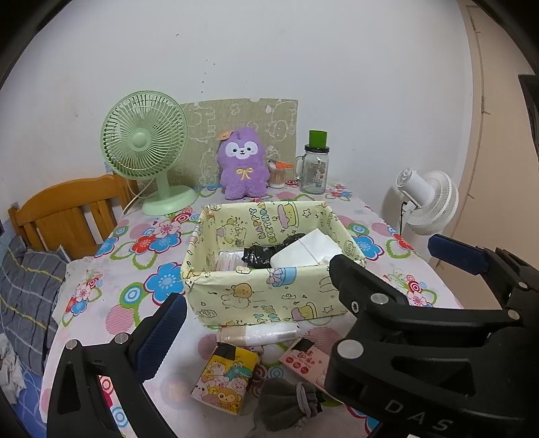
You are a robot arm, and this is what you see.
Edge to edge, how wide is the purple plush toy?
I'd estimate 12.2 centimetres.

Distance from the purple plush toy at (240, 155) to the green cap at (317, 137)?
Roughly 21.6 centimetres in a straight line.

